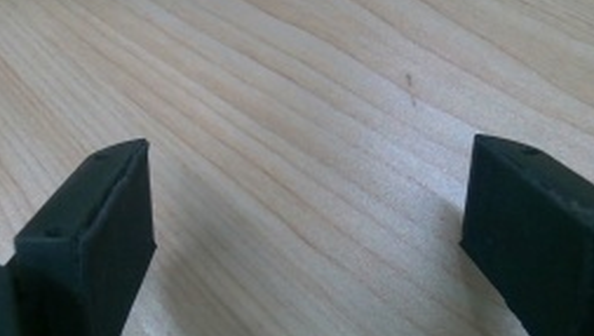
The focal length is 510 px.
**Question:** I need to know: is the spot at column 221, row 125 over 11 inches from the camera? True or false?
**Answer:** false

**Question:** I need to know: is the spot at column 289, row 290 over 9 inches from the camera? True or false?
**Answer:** false

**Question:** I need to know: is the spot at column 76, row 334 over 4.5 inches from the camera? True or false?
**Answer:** false

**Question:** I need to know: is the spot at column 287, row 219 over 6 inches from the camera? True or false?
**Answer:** false

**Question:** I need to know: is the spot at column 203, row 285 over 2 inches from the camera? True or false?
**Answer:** true

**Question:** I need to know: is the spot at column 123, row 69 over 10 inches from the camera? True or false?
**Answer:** false

